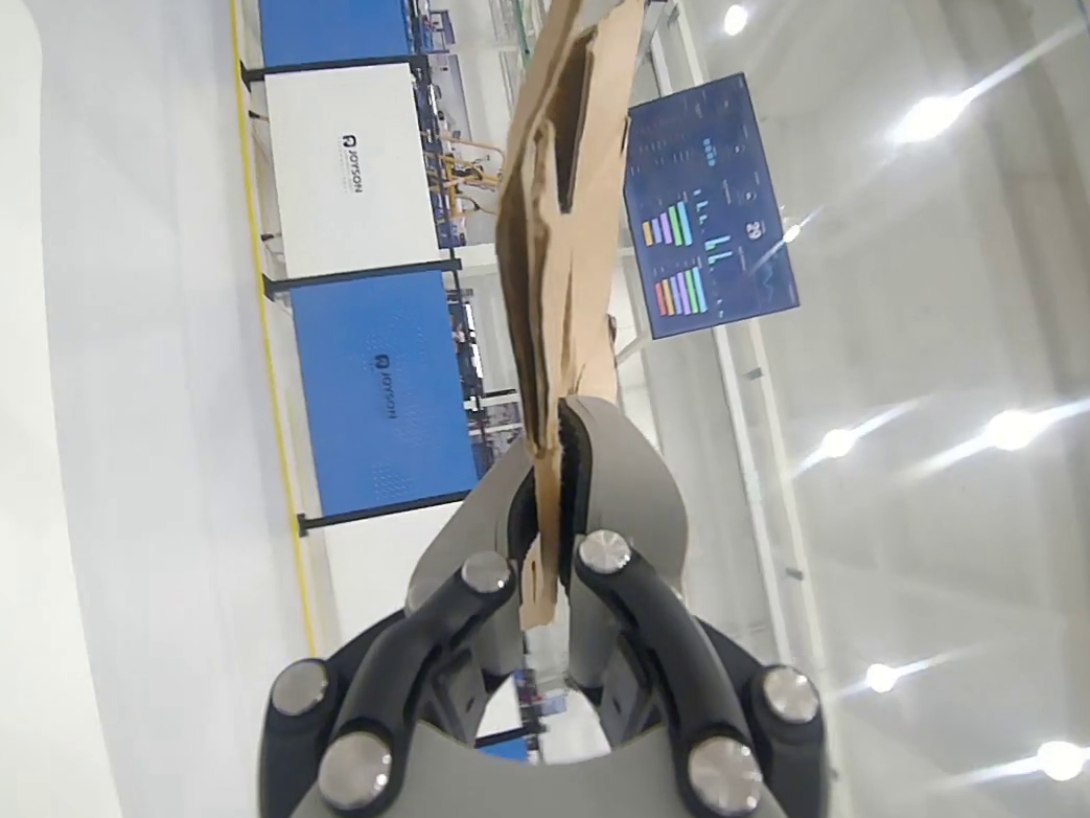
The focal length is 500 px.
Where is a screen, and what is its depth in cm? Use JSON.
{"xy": [711, 207], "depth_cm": 378.5}
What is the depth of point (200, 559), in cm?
196.3
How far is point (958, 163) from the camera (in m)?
3.165
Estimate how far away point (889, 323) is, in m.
3.675
